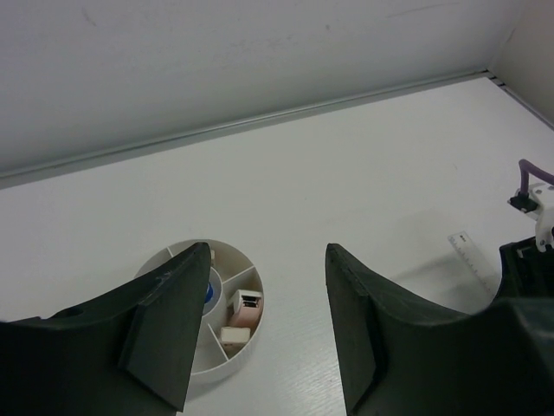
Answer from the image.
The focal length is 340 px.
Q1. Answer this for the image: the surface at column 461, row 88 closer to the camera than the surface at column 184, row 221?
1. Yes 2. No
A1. 2. No

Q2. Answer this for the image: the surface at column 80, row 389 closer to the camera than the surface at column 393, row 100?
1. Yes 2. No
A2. 1. Yes

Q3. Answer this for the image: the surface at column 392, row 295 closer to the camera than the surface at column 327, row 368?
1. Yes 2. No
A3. 1. Yes

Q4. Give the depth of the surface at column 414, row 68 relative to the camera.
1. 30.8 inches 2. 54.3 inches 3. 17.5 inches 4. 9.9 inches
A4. 1. 30.8 inches

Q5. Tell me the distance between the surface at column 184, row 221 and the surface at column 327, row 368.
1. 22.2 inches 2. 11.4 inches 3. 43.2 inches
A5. 2. 11.4 inches

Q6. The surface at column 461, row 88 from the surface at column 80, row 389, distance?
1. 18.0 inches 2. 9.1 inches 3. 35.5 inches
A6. 3. 35.5 inches

